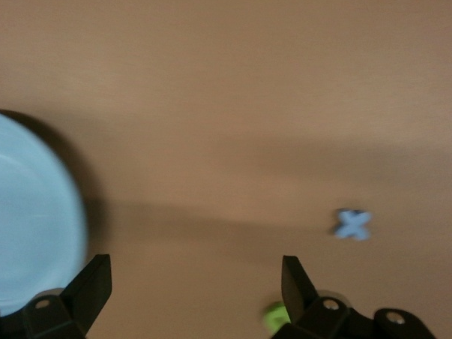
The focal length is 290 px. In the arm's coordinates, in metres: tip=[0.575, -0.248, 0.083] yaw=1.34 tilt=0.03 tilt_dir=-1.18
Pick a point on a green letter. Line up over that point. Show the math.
Green letter: at (274, 314)
Going straight down, the gripper lands at: (205, 223)
Error right in the picture ≈ 0.059 m
Error up in the picture ≈ -0.083 m
Picture right, in the arm's axes = (cos(yaw), sin(yaw)) = (cos(1.34), sin(1.34)) = (0.229, 0.973)
Picture up, in the arm's axes = (-sin(yaw), cos(yaw)) = (-0.973, 0.229)
Move = error right × picture right + error up × picture up = 0.059 × (0.229, 0.973) + (-0.083) × (-0.973, 0.229) = (0.094, 0.038) m
Goal = tip + move = (0.575, -0.248) + (0.094, 0.038) = (0.669, -0.210) m
Length of the move = √(0.094² + 0.038²) = 0.101 m
Lined up to begin with (within 0.02 m)? 0.101 ≥ 0.02, so no
